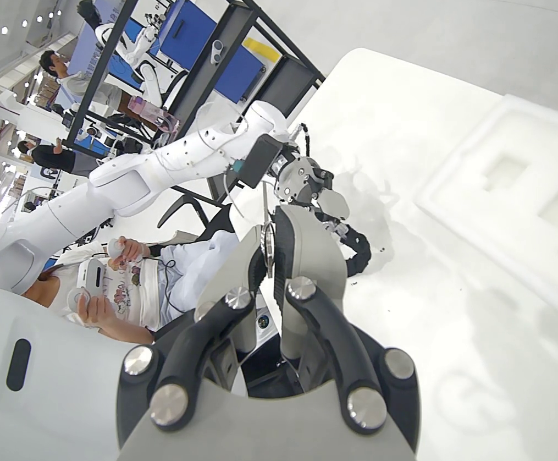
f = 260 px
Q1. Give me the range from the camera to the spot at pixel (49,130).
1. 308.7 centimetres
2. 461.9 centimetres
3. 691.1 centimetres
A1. 2. 461.9 centimetres

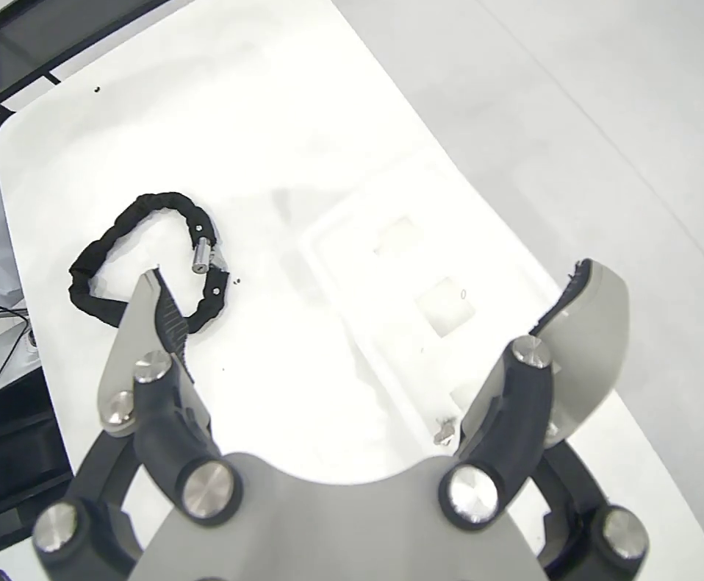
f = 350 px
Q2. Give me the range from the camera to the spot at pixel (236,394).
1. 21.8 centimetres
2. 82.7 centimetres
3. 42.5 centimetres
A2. 3. 42.5 centimetres

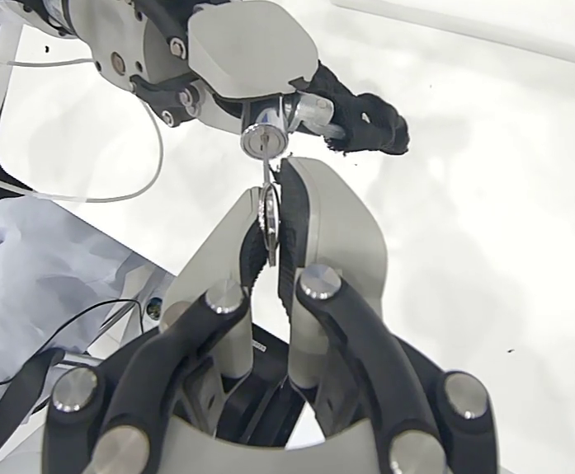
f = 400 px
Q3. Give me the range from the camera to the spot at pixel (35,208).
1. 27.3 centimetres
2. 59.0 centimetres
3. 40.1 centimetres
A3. 2. 59.0 centimetres

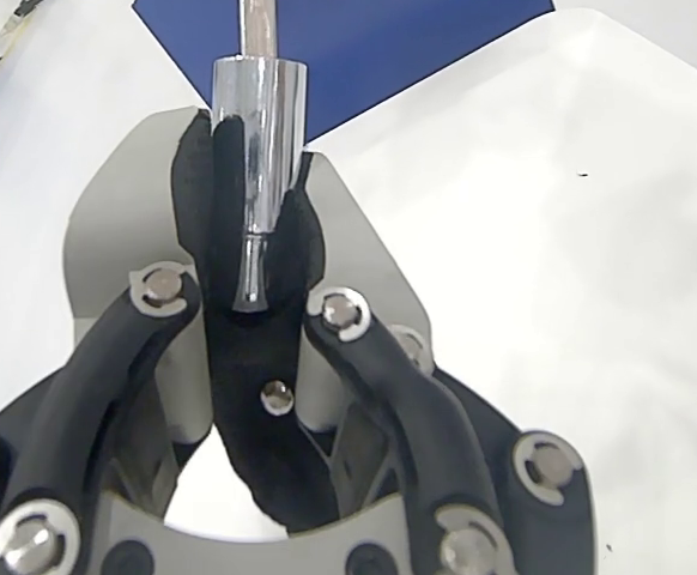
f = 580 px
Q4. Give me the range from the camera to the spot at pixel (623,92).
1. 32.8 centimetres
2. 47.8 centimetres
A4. 2. 47.8 centimetres

